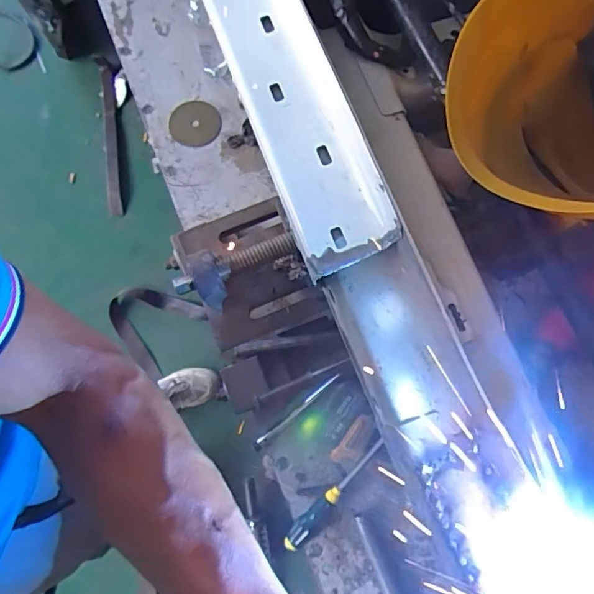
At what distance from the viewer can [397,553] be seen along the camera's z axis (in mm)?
760

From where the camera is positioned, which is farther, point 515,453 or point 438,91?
point 438,91

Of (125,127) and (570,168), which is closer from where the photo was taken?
(570,168)

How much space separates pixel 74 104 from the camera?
176.6 cm

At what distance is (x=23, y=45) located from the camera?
1.799 metres

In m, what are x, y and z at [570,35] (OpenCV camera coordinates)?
(0.279, -0.268, 0.483)

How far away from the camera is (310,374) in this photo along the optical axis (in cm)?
79.1

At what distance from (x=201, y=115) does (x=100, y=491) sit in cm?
86.7

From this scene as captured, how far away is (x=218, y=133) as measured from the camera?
98.4cm

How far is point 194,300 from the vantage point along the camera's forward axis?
1.412 metres

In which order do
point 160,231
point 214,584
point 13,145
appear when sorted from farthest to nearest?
point 13,145
point 160,231
point 214,584

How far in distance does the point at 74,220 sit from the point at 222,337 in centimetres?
121.7

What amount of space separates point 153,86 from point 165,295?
63.2cm

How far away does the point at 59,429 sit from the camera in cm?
29.9

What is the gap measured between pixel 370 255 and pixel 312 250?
5.1cm

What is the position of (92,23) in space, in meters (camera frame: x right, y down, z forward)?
(-0.730, -0.977, 1.689)

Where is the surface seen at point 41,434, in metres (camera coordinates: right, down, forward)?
(-0.170, 0.091, 0.314)

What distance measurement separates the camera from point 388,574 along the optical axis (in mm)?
759

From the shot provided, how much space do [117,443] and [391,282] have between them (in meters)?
0.250

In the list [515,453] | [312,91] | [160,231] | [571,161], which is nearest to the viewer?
[515,453]

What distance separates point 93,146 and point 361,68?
5.063 feet

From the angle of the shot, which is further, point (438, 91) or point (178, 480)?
point (438, 91)

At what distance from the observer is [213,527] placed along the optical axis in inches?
11.01
